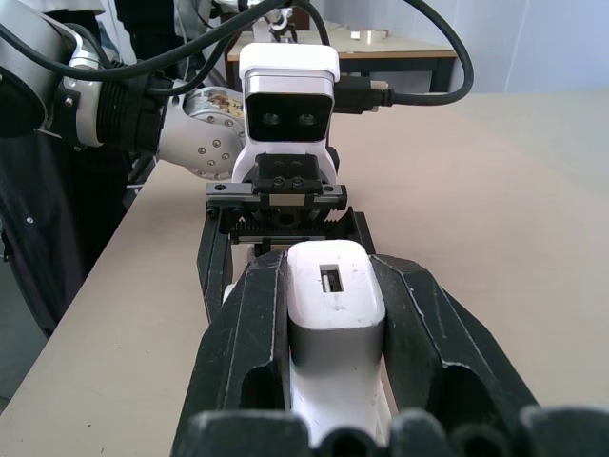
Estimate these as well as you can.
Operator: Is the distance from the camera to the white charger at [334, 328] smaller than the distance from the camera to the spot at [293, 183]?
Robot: Yep.
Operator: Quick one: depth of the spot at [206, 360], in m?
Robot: Looks like 0.061m.
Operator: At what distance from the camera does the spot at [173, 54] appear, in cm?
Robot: 17.4cm from the camera.
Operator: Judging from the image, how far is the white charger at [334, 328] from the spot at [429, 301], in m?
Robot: Approximately 0.020m.
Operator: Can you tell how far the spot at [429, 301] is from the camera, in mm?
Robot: 70mm or so.
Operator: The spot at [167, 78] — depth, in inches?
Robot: Around 10.4in.
